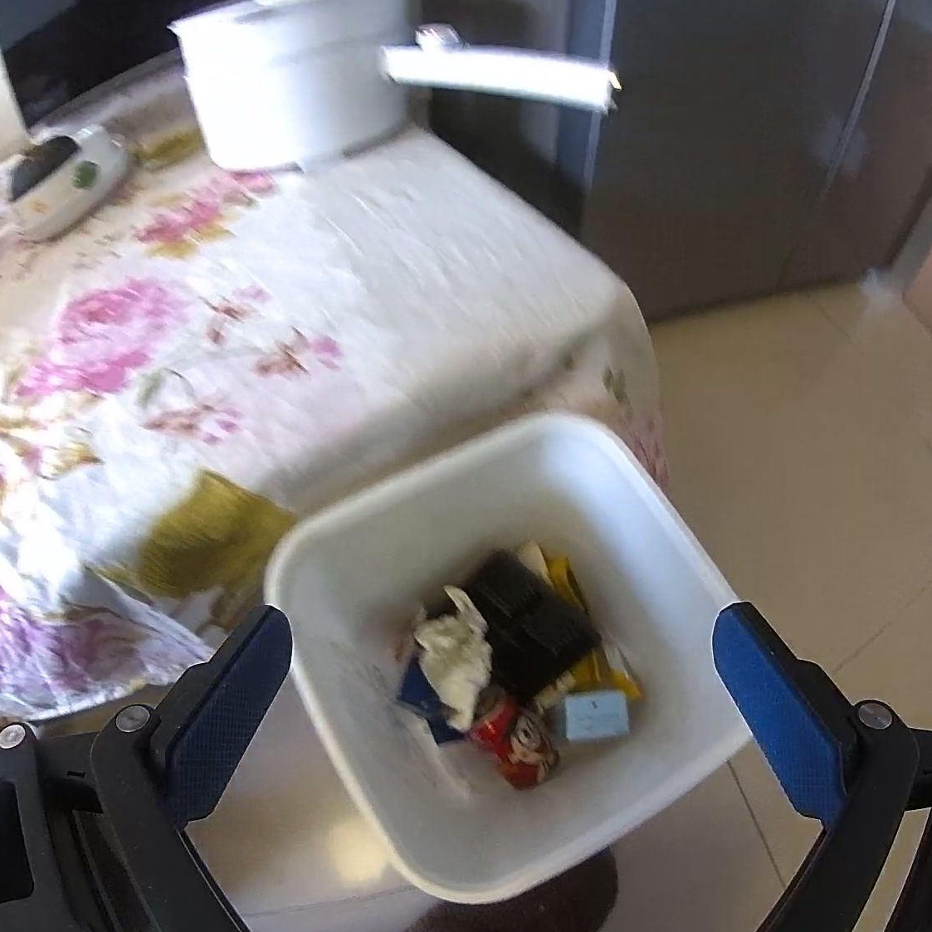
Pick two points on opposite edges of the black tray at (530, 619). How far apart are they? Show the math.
Real size ≈ 11.3 cm
Edge pixels: (474, 568), (563, 675)
Apparent size = √((563 - 474)² + (675 - 568)²) = 139 px
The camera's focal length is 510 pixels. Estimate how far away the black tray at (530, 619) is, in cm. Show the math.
Distance from the camera = focal length × real size / apparent size = 510 × 11.3 / 139 = 41.5 cm
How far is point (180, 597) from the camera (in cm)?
25.0
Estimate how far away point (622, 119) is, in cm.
38.4
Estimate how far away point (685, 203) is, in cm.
50.2
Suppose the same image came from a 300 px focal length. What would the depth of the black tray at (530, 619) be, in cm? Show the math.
Distance from the camera = focal length × real size / apparent size = 300 × 11.3 / 139 = 24.4 cm
